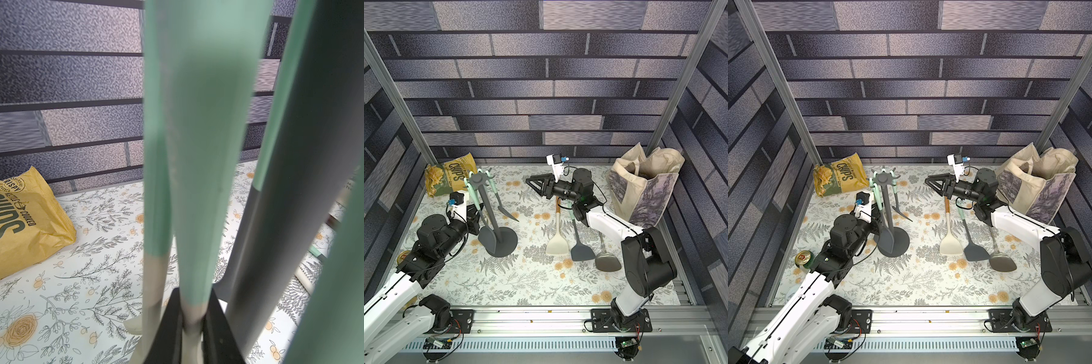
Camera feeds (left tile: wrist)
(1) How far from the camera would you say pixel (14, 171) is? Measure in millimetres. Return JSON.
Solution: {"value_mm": 498}
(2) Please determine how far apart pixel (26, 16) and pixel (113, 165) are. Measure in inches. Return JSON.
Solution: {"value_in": 12.6}
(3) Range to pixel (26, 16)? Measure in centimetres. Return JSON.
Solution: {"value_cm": 36.5}
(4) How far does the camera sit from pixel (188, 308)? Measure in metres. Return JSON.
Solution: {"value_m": 0.074}
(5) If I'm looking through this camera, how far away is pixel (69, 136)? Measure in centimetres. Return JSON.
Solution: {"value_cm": 49.6}
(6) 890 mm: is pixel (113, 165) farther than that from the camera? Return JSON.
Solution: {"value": false}
